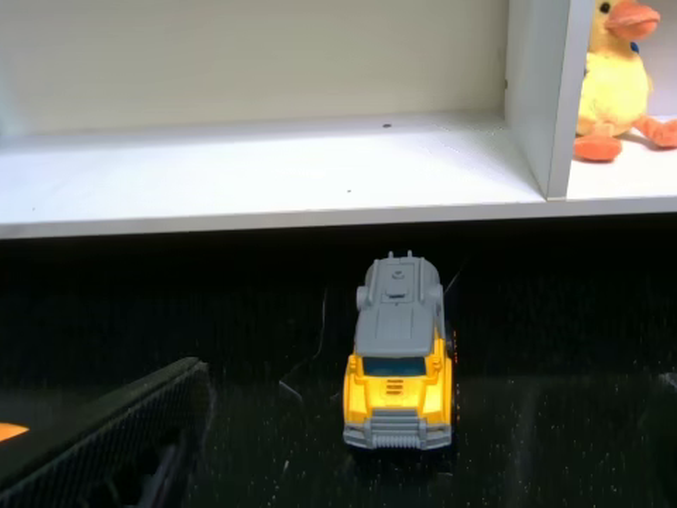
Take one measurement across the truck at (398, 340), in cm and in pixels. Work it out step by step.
True span ≈ 10.7 cm
Edges: (398, 258), (398, 448)
Apparent span = 448 - 258 = 190 px
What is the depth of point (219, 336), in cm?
34.0
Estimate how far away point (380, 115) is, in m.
0.45
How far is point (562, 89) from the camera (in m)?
0.26
